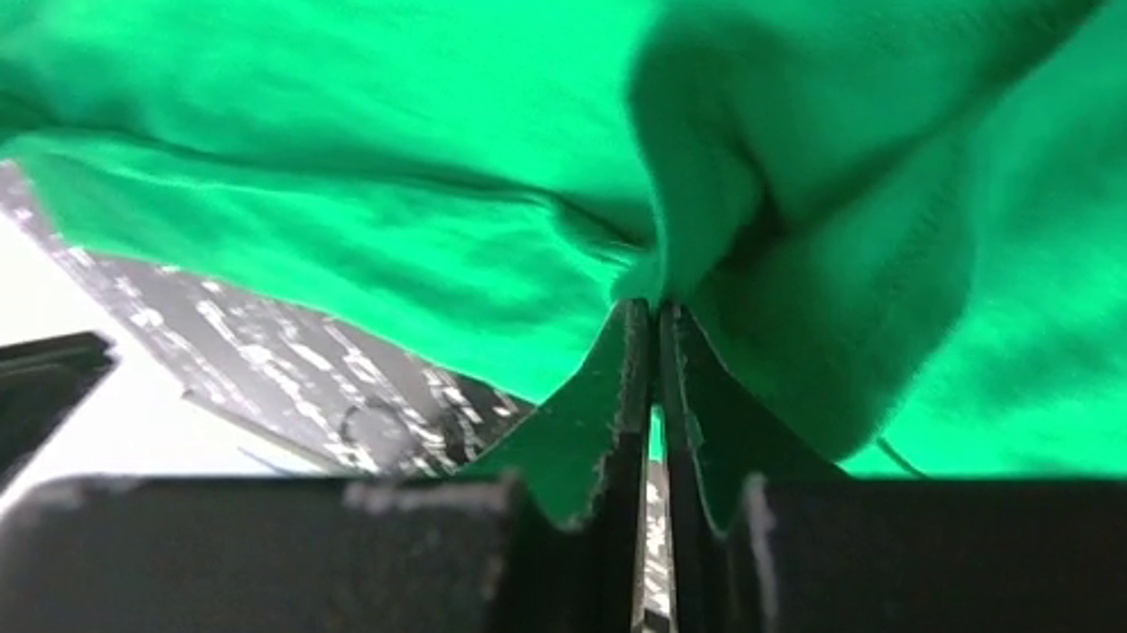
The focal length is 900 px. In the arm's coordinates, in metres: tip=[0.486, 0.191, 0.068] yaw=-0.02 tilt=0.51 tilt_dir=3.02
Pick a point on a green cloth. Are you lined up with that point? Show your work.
Green cloth: pixel (1002, 176)
Spot straight below the gripper: (767, 150)
Offset right in the image ≈ 0.043 m
Offset up in the image ≈ 0.017 m (measured in the arm's xy plane; from this camera angle, the point appears below the landing spot)
Image right, in the arm's axes = (cos(yaw), sin(yaw)) = (cos(-0.02), sin(-0.02)) = (1.000, -0.020)
Image up, in the arm's axes = (-sin(yaw), cos(yaw)) = (0.020, 1.000)
Move = offset right · image right + offset up · image up = 0.043 · (1.000, -0.020) + 0.017 · (0.020, 1.000) = (0.043, 0.016) m
Target = tip + move = (0.486, 0.191) + (0.043, 0.016) = (0.529, 0.207) m
Distance to move = √(0.043² + 0.016²) = 0.046 m
Lined up (within 0.02 m)? 0.046 ≥ 0.02, so no
